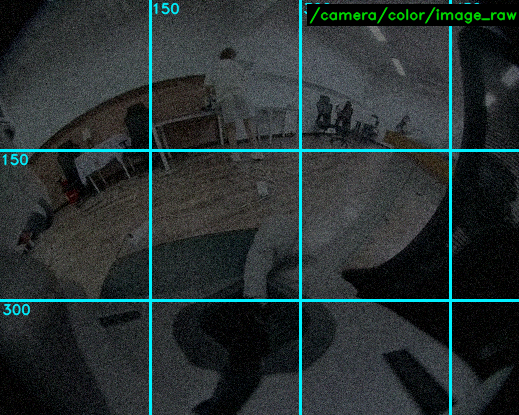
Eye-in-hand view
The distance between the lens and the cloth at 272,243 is 0.1 m.
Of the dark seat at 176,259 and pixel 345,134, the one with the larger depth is pixel 345,134.
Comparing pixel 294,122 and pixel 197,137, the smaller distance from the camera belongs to pixel 197,137.
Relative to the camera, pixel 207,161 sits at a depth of 1.9 m.
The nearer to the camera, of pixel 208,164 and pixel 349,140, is pixel 208,164.
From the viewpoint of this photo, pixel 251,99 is 2.2 m away.
